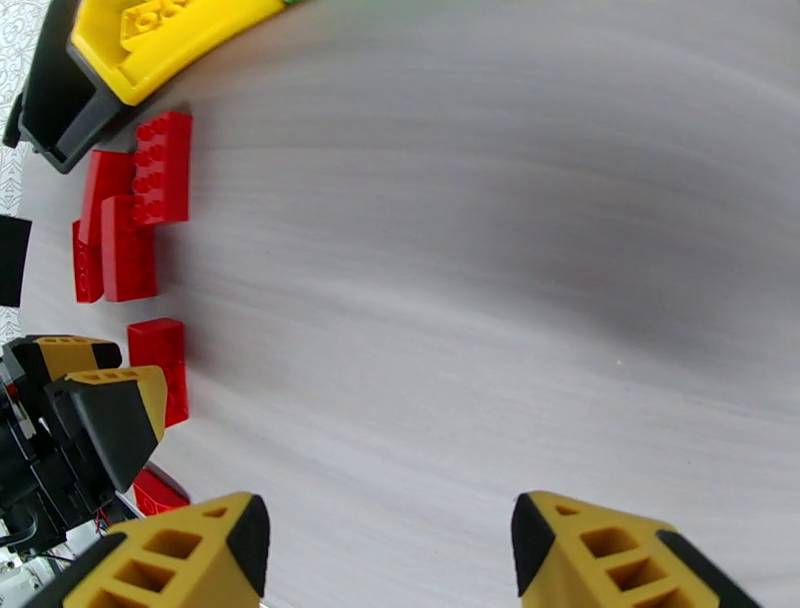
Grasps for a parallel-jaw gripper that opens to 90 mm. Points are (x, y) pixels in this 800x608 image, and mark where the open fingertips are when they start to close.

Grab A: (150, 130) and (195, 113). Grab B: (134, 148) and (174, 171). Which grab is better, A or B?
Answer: A

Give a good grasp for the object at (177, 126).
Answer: [[167, 107], [170, 245]]

